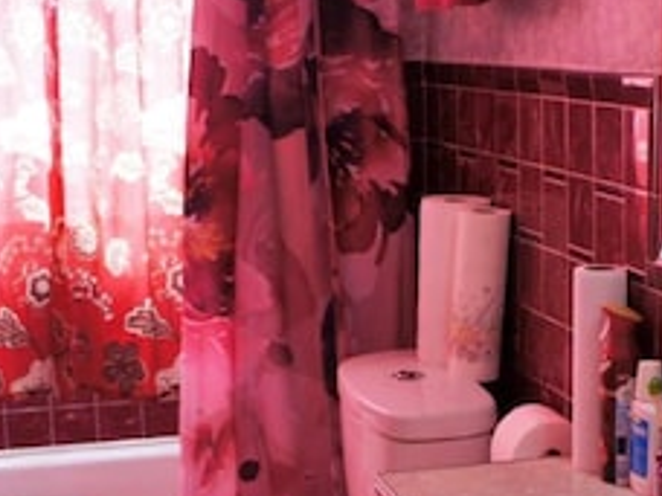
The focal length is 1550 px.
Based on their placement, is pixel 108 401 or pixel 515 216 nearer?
pixel 515 216

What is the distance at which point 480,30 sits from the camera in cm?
300

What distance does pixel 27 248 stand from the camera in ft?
11.8

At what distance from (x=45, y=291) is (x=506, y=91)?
1286 mm

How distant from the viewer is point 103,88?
357cm

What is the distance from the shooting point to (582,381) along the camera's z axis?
232cm

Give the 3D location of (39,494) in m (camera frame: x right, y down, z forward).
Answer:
(-0.68, 0.58, 3.71)

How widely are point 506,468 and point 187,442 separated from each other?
97 cm

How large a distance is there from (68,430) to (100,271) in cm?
44

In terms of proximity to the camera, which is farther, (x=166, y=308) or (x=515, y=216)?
(x=166, y=308)

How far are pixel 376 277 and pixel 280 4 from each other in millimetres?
577

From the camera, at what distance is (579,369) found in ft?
7.65

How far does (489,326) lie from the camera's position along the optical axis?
2.85 m

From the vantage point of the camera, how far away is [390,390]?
284 cm

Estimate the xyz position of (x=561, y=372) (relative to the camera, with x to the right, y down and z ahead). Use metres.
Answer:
(0.40, 0.21, 2.65)

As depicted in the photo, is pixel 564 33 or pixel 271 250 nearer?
pixel 564 33

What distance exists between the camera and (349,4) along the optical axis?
3.22m

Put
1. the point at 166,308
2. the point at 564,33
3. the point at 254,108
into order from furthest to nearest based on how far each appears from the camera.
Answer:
the point at 166,308 > the point at 254,108 > the point at 564,33

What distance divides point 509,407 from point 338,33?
0.86 metres

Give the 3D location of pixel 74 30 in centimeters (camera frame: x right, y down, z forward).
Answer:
(-55, -47, 354)

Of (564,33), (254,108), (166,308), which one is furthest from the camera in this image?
(166,308)

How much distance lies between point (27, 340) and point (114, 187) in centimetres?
41

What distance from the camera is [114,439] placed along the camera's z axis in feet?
12.6
